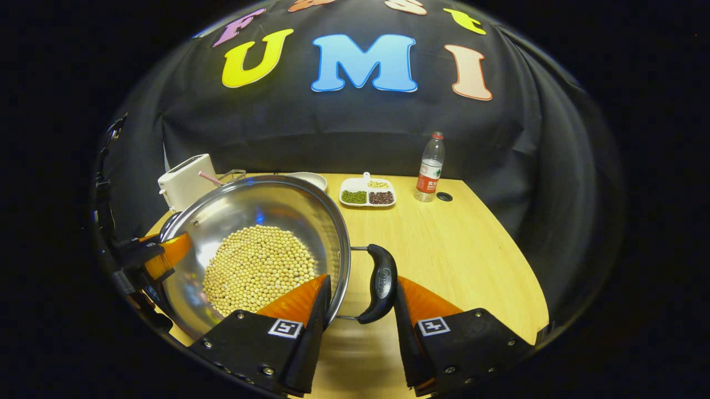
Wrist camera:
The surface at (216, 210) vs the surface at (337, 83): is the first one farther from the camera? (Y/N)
N.
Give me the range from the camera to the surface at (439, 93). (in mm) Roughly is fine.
450 mm.
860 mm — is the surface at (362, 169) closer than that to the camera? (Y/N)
Y.
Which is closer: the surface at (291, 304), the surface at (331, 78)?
The surface at (291, 304).
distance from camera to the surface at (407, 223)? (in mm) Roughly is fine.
424 mm.
